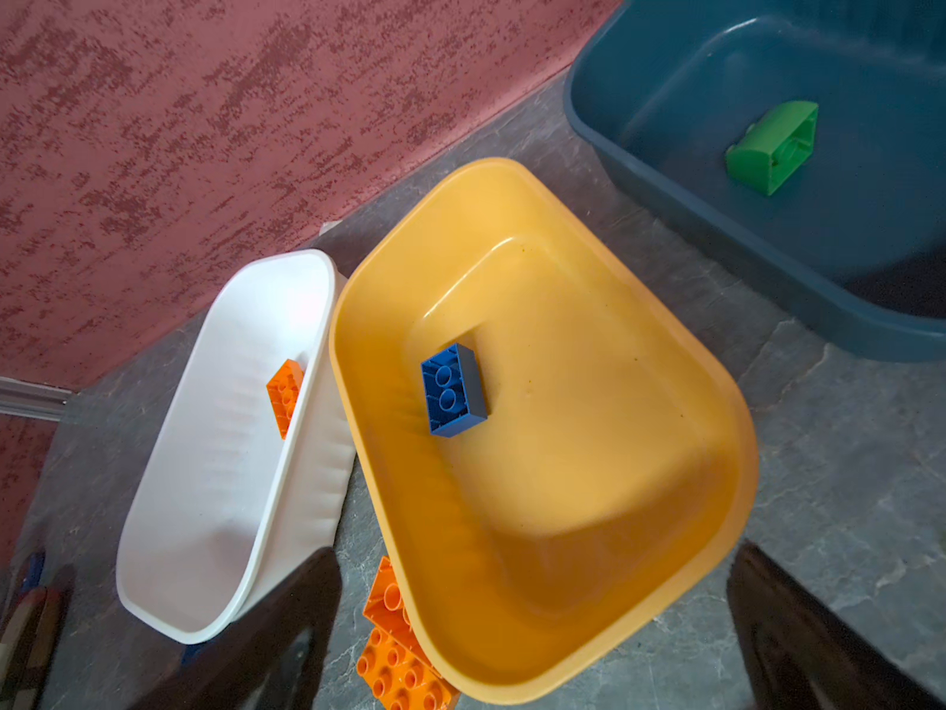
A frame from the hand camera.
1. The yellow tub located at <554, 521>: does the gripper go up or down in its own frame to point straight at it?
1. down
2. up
1
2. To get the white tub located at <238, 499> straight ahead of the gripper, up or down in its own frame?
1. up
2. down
2
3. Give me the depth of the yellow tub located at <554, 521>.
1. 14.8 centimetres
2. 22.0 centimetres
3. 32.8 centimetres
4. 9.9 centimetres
2
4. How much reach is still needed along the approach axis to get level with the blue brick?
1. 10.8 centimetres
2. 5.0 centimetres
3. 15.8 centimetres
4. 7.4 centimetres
3
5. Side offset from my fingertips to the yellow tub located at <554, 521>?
1.6 centimetres right
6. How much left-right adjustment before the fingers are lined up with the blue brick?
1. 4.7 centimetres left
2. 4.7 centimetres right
1
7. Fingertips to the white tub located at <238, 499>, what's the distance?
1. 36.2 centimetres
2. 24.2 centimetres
1
